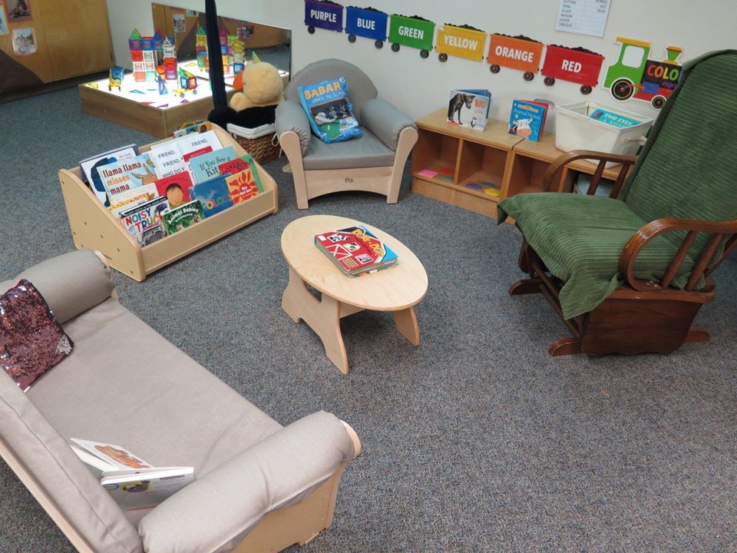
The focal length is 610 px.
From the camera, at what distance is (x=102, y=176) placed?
110 inches

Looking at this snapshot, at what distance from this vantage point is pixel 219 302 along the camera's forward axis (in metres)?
2.78

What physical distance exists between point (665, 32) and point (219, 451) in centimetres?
299

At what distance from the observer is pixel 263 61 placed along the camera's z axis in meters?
4.43

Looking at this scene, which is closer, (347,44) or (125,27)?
(347,44)

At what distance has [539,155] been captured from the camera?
11.0 ft

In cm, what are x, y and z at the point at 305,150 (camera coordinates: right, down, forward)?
(-36, -71, 343)

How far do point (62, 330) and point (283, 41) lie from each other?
3146mm

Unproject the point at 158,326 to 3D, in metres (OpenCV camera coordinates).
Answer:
(-0.90, 0.22, 2.62)

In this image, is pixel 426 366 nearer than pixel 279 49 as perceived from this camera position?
Yes

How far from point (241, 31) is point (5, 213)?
2.17 metres

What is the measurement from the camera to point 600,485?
81.8 inches

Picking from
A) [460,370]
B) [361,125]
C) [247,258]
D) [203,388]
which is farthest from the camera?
[361,125]

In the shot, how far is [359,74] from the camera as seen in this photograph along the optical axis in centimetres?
386

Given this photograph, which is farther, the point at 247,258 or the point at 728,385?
the point at 247,258

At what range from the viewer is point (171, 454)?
1642 millimetres

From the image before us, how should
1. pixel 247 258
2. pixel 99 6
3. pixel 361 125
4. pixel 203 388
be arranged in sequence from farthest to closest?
pixel 99 6 > pixel 361 125 > pixel 247 258 > pixel 203 388

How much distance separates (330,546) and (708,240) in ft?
6.05

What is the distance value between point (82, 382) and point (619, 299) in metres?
1.97

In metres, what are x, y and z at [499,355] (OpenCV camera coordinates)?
(0.56, 0.34, 2.61)

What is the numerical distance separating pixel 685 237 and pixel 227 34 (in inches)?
144

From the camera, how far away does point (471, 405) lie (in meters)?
2.35

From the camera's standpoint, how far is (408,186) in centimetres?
402
